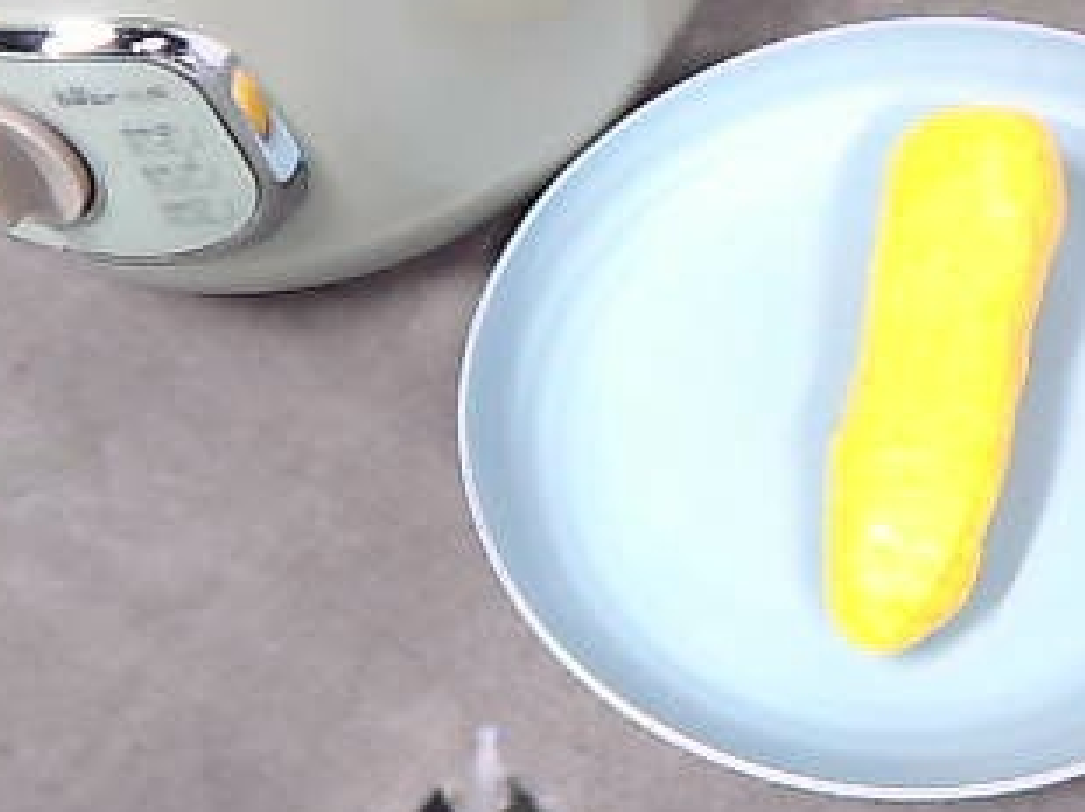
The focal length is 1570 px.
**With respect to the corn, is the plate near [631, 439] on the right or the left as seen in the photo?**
left

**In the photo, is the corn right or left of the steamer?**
right

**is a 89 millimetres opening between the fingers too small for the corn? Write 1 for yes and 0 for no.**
0

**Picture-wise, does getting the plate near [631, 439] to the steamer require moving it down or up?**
up

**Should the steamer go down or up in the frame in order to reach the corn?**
down

